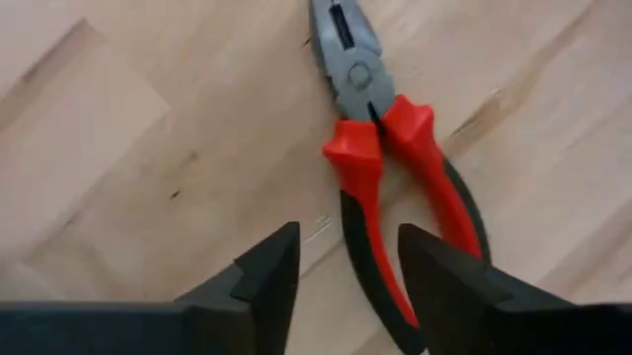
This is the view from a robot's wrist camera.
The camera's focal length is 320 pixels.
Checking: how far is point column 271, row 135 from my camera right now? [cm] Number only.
13.1
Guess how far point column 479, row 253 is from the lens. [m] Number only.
0.127
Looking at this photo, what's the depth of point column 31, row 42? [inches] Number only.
4.6
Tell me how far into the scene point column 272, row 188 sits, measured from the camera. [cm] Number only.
13.5
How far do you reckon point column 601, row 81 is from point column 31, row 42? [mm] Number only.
236
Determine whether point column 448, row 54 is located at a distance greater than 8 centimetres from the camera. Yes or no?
yes
